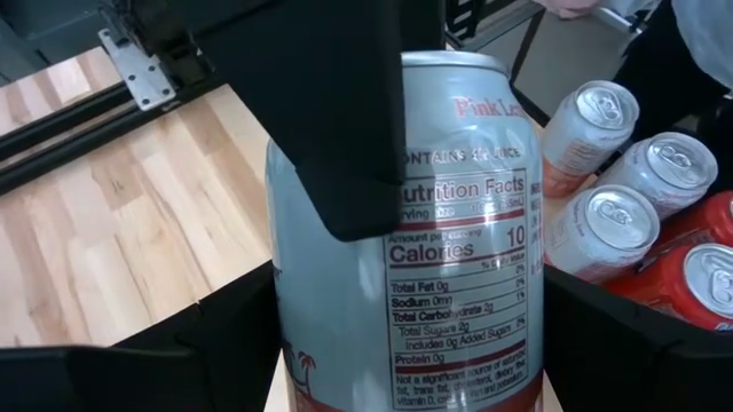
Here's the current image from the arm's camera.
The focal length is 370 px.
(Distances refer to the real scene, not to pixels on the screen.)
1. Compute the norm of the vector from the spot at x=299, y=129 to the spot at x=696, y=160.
approximately 36.8 centimetres
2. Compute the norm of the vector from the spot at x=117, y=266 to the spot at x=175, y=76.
approximately 28.7 centimetres
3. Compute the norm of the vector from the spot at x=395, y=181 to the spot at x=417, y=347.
approximately 3.2 centimetres
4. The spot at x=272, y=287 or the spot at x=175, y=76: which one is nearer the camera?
the spot at x=272, y=287
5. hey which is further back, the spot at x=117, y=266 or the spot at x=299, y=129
the spot at x=117, y=266
